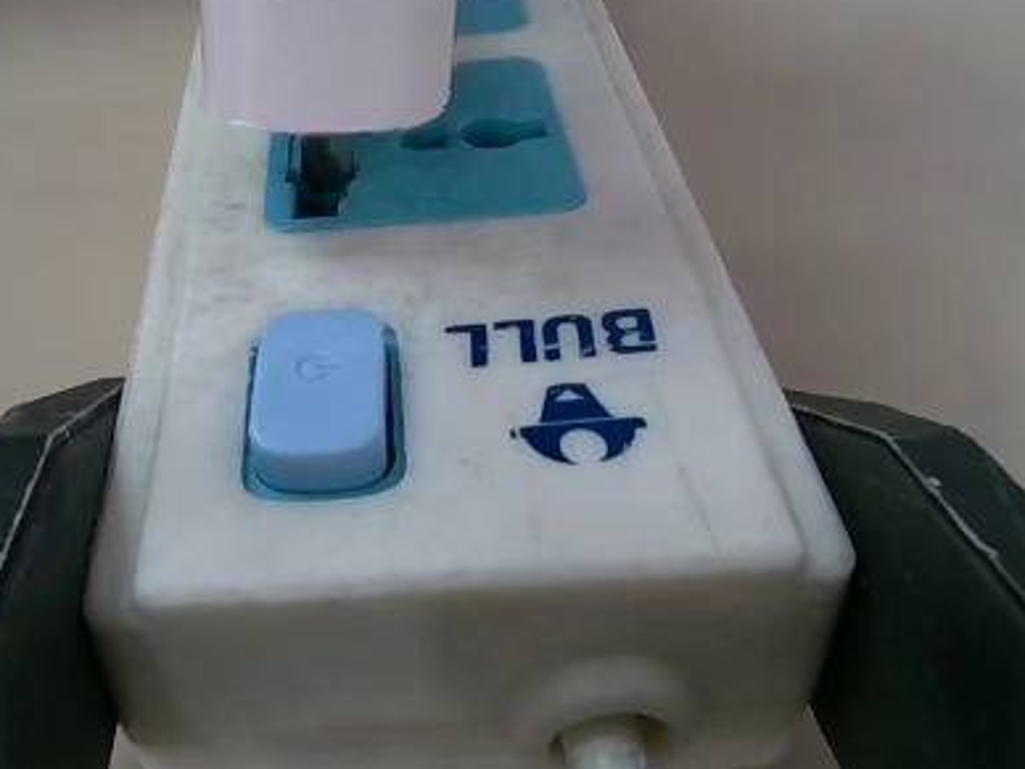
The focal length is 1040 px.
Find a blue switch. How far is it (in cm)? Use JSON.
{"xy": [320, 402], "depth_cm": 7.8}
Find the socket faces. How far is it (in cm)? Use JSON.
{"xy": [490, 136], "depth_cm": 11.1}
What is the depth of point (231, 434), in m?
0.081
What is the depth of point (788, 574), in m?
0.069
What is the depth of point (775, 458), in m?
0.075
